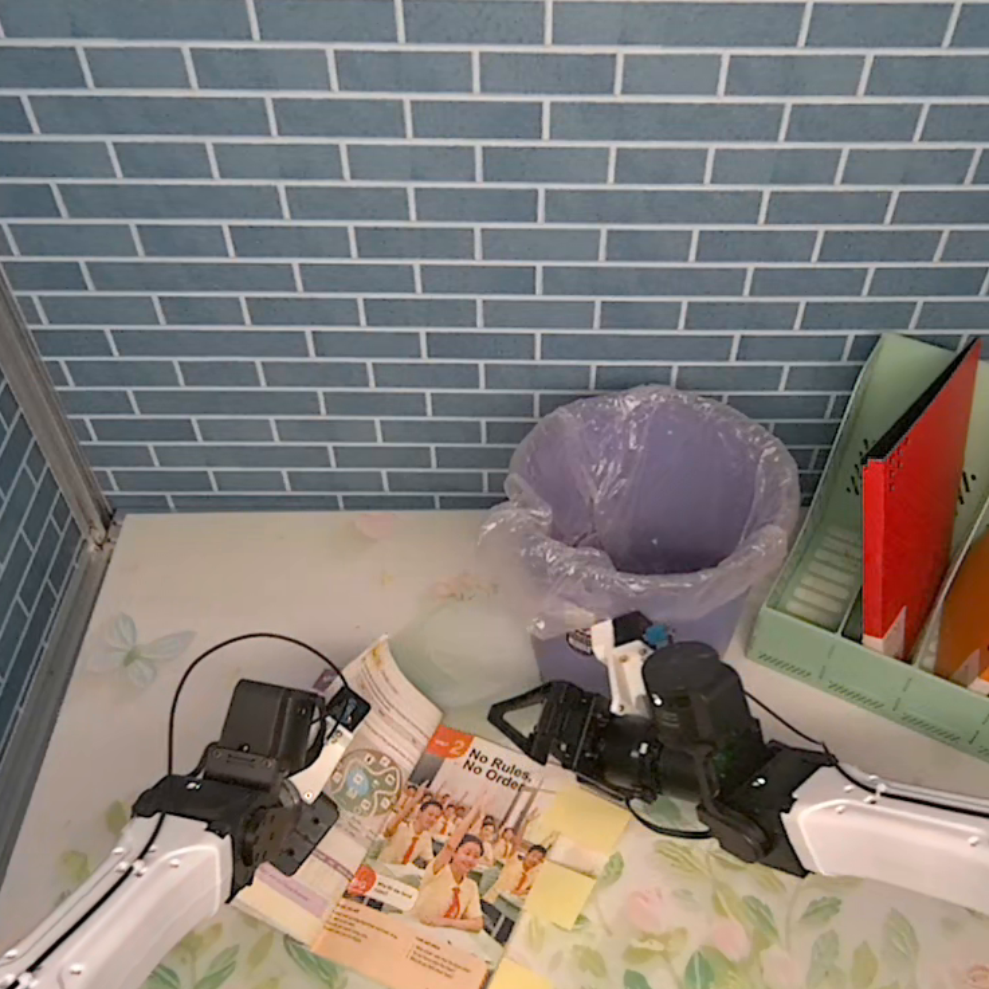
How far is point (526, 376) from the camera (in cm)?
110.8
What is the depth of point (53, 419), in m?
1.123
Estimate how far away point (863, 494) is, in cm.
89.1
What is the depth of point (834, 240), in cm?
98.6
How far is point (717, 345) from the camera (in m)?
1.079
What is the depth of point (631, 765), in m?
0.757
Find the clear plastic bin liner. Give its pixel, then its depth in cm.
(626, 501), 102.3 cm
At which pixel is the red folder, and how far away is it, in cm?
(915, 489), 90.8 cm
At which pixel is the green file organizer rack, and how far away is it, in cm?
(966, 550), 114.4 cm
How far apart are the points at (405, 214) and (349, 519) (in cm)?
40.4
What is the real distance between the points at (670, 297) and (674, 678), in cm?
50.2
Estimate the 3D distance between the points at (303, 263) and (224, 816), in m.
0.621
